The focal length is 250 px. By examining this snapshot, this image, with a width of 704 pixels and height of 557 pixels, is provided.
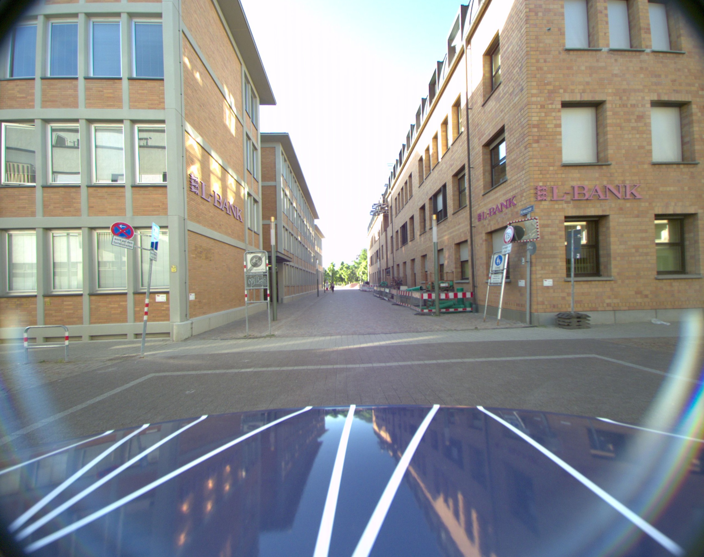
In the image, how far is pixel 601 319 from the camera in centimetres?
801

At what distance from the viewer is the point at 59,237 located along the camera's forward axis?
7361mm

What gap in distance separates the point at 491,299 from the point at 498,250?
2.03 meters

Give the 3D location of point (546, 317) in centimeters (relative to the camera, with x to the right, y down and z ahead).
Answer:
(620, 117, 794)

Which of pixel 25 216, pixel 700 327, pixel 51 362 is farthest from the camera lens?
pixel 700 327

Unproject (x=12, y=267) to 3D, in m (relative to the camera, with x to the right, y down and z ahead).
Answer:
(-10.06, -0.41, 7.29)

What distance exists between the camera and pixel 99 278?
7444mm

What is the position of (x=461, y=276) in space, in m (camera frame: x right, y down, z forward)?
(5.95, -0.25, 13.54)

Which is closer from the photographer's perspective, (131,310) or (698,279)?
(131,310)

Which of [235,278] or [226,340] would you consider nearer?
[226,340]

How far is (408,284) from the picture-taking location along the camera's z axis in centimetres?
2363

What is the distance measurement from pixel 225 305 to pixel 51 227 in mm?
5371

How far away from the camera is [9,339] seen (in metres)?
7.16

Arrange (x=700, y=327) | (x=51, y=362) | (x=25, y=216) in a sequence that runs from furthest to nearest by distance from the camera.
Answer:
(x=700, y=327), (x=25, y=216), (x=51, y=362)

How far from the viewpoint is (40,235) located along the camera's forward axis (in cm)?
724

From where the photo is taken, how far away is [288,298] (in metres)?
21.2

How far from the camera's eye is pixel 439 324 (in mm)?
9499

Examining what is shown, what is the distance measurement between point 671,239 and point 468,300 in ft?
22.8

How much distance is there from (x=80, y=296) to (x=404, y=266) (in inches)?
894

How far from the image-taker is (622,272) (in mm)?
8038

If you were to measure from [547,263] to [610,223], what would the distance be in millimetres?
2489

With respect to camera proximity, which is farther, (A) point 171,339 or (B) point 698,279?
(B) point 698,279

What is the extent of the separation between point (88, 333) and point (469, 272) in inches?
565
